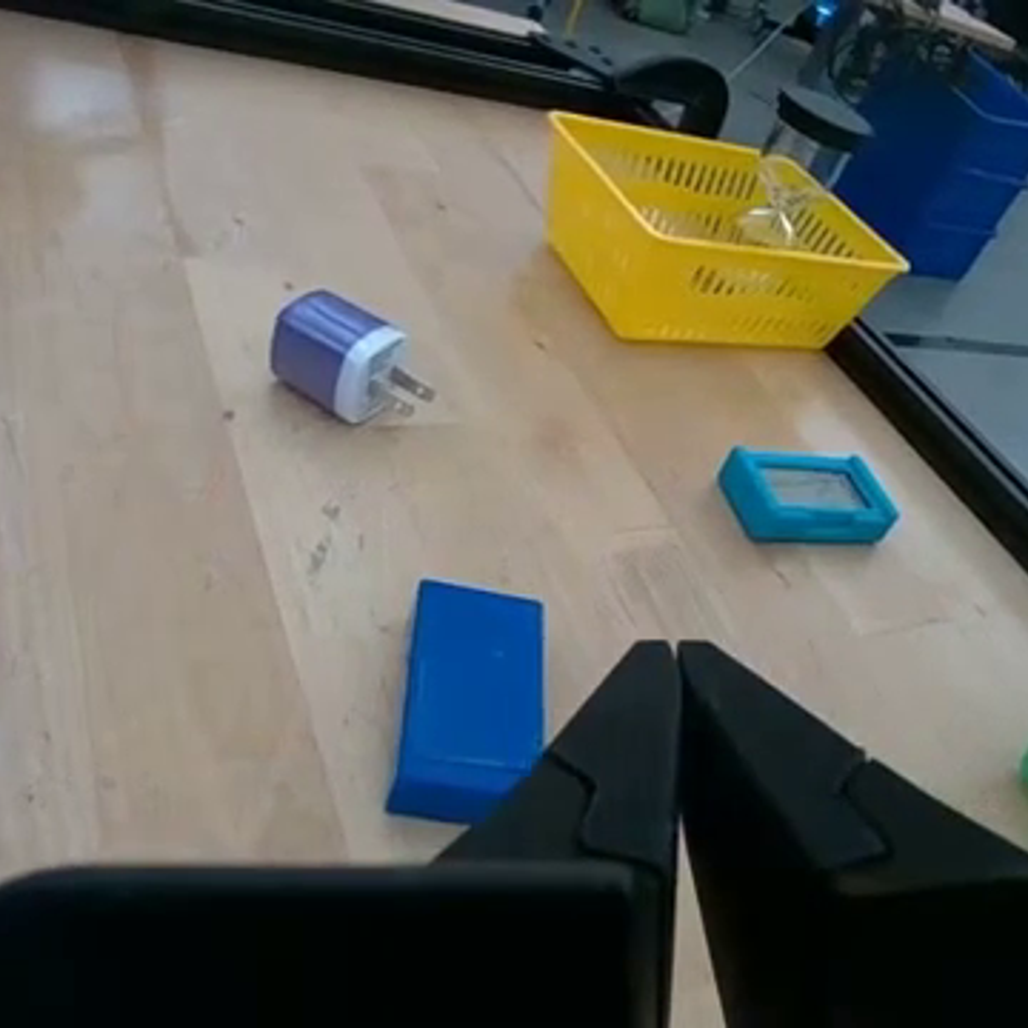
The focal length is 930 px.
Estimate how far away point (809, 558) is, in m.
0.341
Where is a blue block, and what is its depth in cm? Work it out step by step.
Pixel: (472, 732)
Edge pixels: (405, 695), (544, 716)
Size in the image = √((544 − 405)² + (716 − 695)²) = 141 px
Physical size ≈ 3.4 cm
Depth = focal length × physical size / size in the image = 930 × 3.4 / 141 = 22.4 cm
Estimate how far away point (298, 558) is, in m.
0.259
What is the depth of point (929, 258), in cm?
298.8
